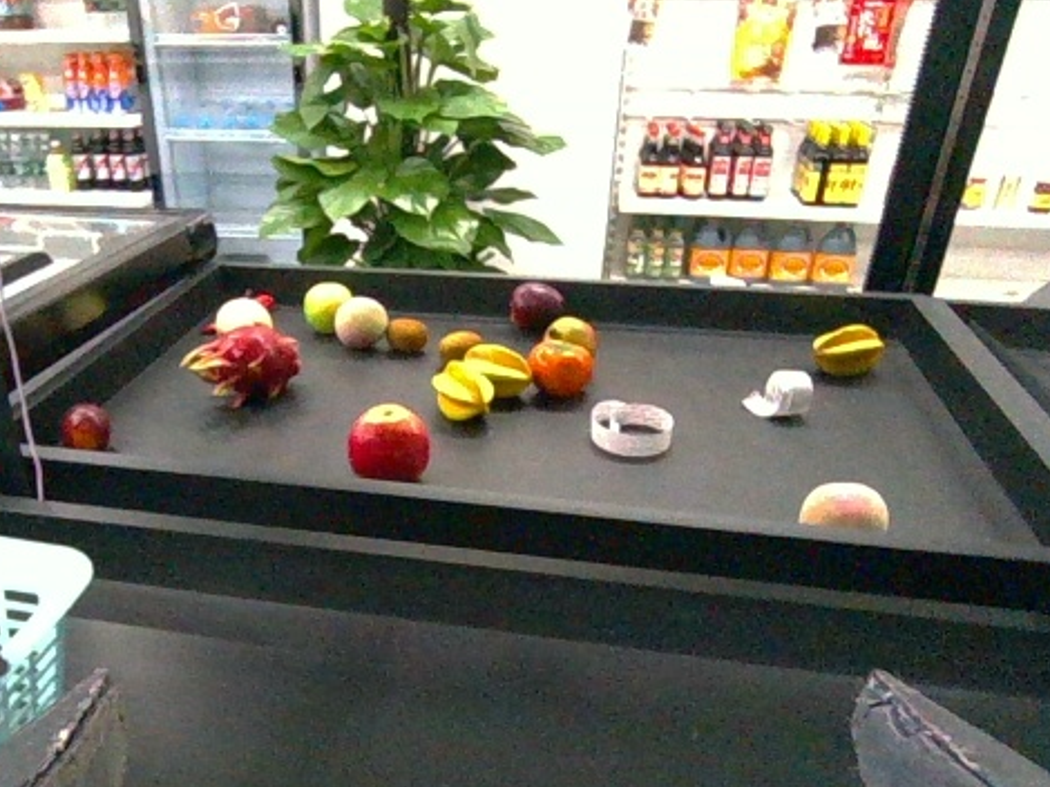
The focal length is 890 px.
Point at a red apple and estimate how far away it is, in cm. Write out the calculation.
Location: (387, 443)
Opposite edges: (349, 438), (429, 445)
Size in pixels = sqrt((429 - 349)^2 + (445 - 438)^2) = 80 px
Actual size: about 9.1 cm
Depth = focal length * actual size / size in pixels = 890 * 9.1 / 80 = 101.2 cm
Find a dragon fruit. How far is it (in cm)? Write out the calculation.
Location: (249, 361)
Opposite edges: (216, 395), (273, 329)
Size in pixels = sqrt((273 - 216)^2 + (395 - 329)^2) = 87 px
Actual size: about 12.1 cm
Depth = focal length * actual size / size in pixels = 890 * 12.1 / 87 = 123.8 cm
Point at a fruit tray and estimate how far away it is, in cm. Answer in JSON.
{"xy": [984, 484], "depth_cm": 97.5}
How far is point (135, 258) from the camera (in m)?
1.365
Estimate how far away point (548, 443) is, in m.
1.099
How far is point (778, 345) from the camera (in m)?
1.348
